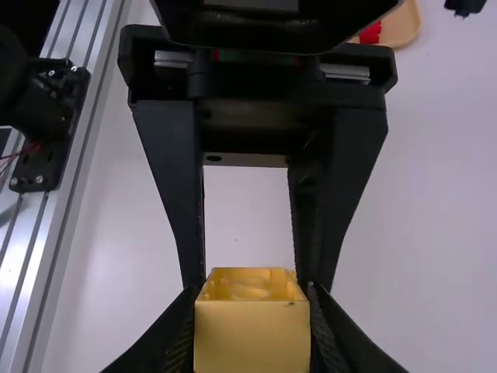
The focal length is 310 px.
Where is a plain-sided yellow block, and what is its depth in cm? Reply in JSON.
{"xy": [252, 326], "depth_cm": 8.0}
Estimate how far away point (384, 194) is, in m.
0.33
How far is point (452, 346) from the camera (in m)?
0.27
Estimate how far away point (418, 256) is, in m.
0.30
